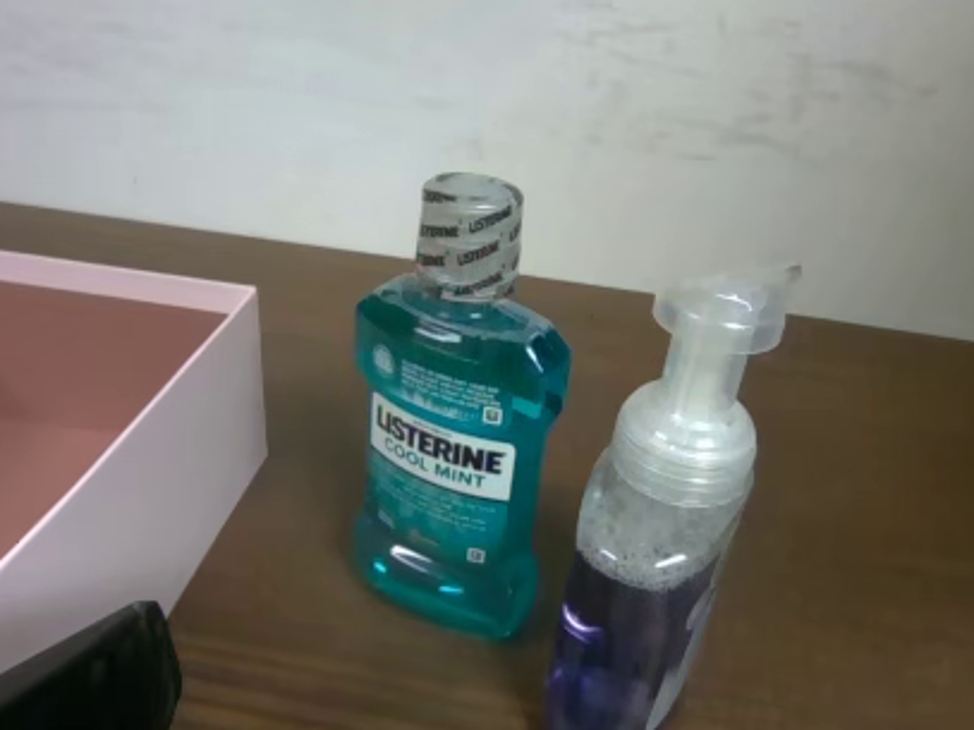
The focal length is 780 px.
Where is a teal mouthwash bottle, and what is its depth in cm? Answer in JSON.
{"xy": [463, 357], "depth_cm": 24.4}
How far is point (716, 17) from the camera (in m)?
0.53
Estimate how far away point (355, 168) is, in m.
0.59
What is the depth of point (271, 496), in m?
0.36
